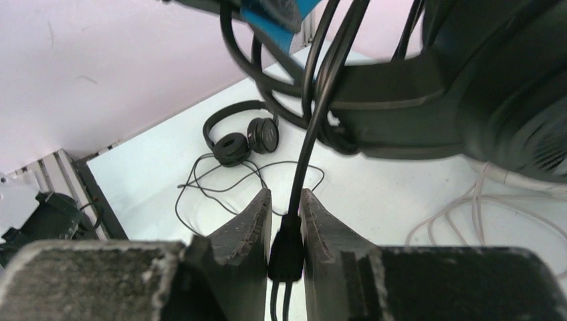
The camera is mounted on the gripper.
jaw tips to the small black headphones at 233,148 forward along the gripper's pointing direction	26.1 centimetres
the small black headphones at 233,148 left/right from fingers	left by 9.3 centimetres
